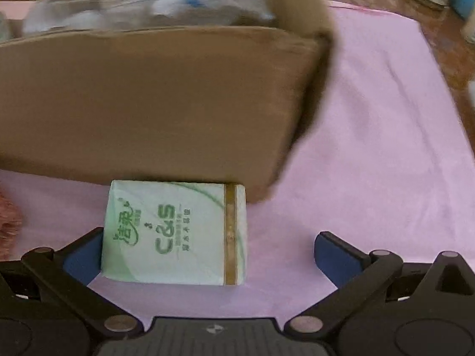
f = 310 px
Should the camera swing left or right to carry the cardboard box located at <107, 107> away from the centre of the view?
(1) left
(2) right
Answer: (2) right
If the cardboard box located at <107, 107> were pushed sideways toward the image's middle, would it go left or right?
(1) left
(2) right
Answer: (2) right
